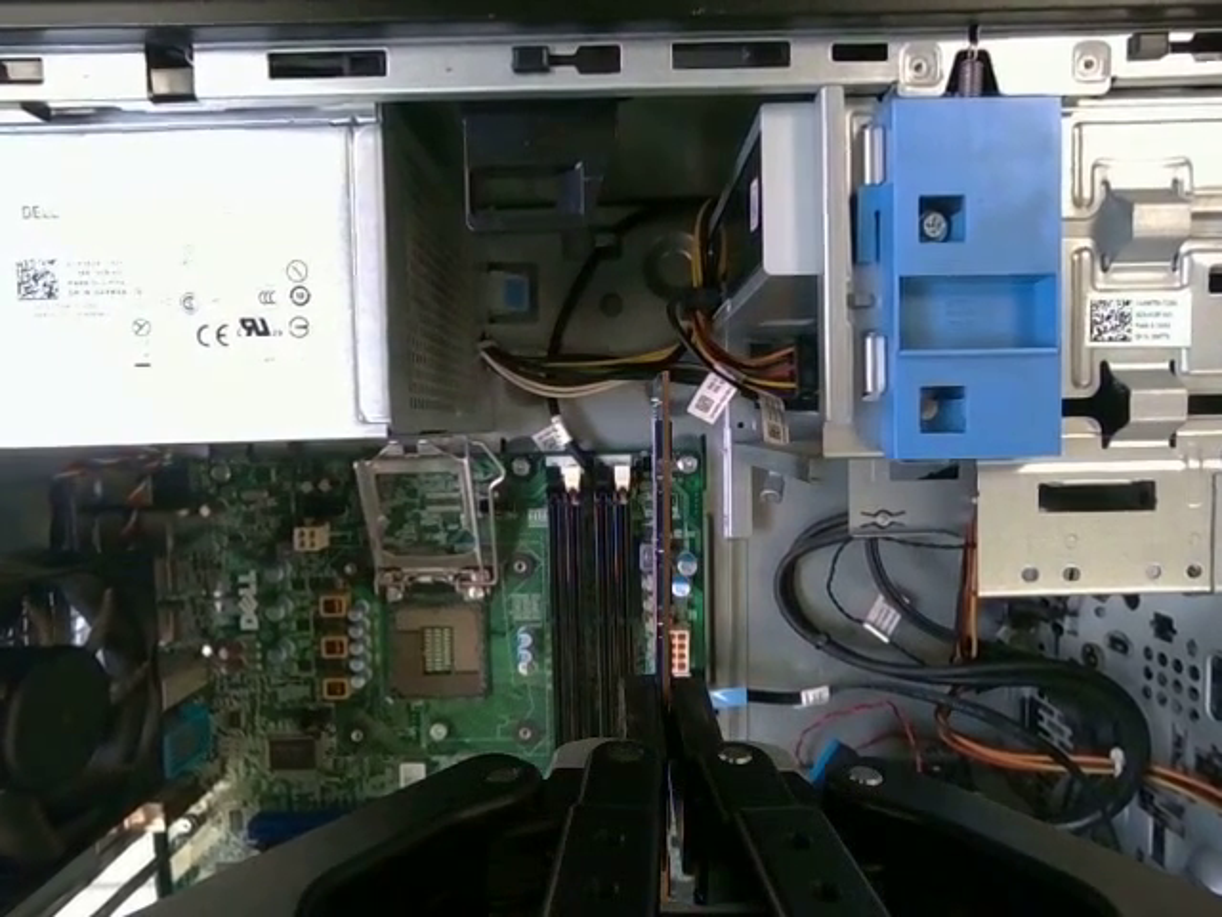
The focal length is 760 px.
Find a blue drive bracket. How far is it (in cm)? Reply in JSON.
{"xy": [961, 218], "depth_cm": 17.0}
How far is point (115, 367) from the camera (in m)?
0.185
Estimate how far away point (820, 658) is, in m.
0.341
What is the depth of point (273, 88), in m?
0.171
